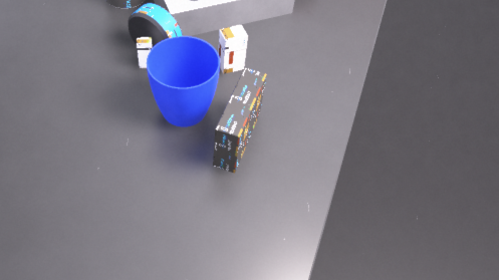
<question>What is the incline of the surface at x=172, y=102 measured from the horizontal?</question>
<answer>84 degrees.</answer>
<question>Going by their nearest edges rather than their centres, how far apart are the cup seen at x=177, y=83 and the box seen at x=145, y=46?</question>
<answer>50 mm.</answer>
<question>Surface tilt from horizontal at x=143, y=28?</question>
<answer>90 degrees.</answer>
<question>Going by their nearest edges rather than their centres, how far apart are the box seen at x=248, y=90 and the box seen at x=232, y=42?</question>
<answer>68 mm.</answer>
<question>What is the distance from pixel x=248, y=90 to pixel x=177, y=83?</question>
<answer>134 mm.</answer>
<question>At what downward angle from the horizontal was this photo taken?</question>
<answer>54 degrees.</answer>
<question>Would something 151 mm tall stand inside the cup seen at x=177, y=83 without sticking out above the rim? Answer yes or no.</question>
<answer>No.</answer>
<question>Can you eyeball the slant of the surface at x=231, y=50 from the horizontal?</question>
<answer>90 degrees.</answer>
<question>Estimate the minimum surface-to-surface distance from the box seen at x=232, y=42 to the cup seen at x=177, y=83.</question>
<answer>45 mm.</answer>
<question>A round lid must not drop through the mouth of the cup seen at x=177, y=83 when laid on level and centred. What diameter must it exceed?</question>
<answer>91 mm.</answer>
